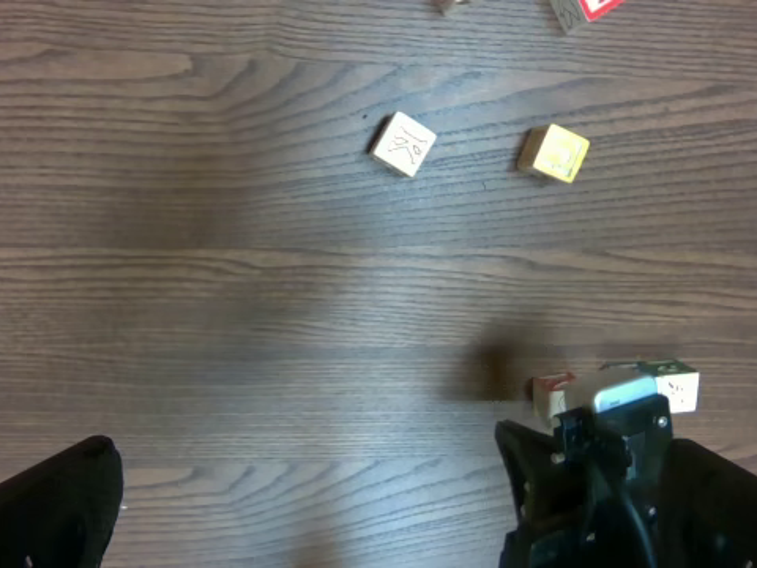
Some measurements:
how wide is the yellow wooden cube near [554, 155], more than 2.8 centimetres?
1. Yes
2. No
1
